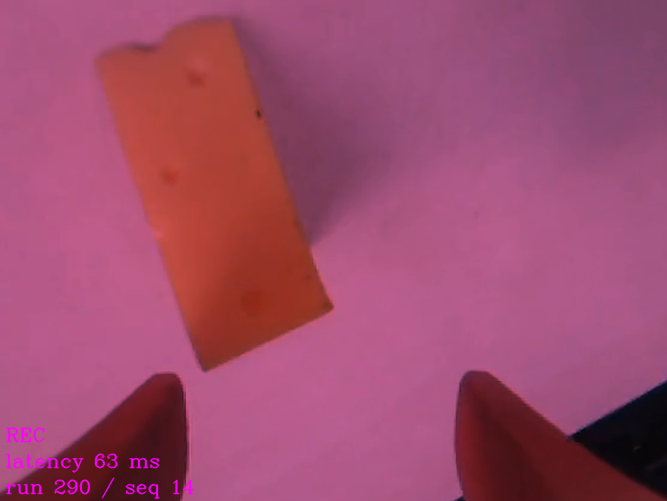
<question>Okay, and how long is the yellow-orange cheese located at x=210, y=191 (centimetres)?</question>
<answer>6.9 cm</answer>
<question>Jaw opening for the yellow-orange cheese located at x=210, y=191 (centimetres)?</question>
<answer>3.0 cm</answer>
